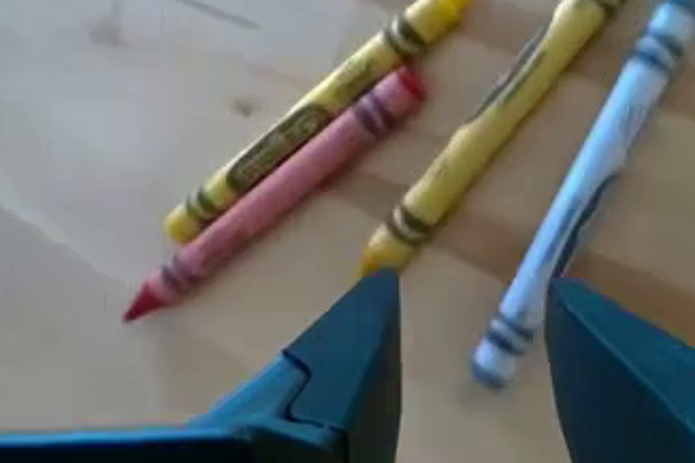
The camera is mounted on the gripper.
> Looking at the image, is the yellow crayon at (421, 24) situated on the gripper's left or right?
Left.
> Where is the red crayon at (393, 99) left-right relative to the gripper fingers, and how far?
0.018 m left.
> How deep is the red crayon at (393, 99) relative to the fingertips, in the gripper's pointing direction?
0.047 m.
> Along the approach direction, how far must the gripper still advance to reach the yellow crayon at (421, 24)?
0.052 m.
